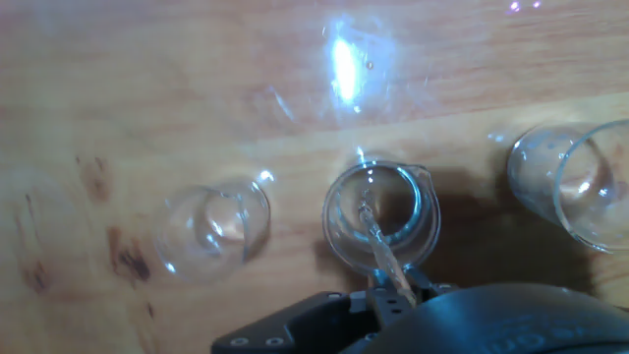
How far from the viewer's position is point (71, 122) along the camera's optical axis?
13.00 inches

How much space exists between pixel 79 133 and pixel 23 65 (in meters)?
0.064

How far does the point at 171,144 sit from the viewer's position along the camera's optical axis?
13.09 inches

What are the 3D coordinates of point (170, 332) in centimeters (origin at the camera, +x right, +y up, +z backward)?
(-11.4, -11.7, -33.9)

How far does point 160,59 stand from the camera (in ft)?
1.083

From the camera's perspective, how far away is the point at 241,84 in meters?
0.332

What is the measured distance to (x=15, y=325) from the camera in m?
0.333

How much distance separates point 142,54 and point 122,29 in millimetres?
23

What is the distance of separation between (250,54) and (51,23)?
0.481 feet

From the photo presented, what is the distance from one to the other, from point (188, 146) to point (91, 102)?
3.02 inches

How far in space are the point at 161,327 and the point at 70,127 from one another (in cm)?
16.4

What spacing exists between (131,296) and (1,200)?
0.119 metres

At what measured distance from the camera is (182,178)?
13.13 inches

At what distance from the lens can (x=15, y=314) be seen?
0.333 meters

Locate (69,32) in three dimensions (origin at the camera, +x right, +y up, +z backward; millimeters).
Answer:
(-185, 107, -328)

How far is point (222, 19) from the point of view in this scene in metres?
0.331

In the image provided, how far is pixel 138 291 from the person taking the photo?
1.104 ft

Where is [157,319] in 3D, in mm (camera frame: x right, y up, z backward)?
(-123, -106, -338)
